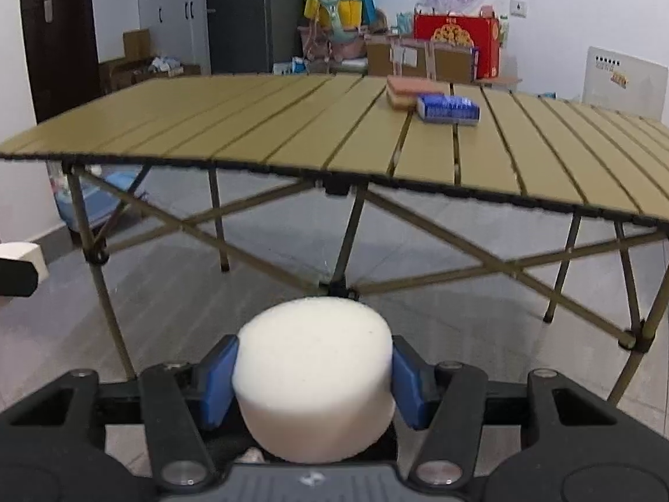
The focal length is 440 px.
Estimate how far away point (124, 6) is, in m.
3.089
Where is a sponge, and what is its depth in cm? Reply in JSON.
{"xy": [313, 363], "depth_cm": 11.6}
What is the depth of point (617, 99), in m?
1.677
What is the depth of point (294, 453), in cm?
11.3
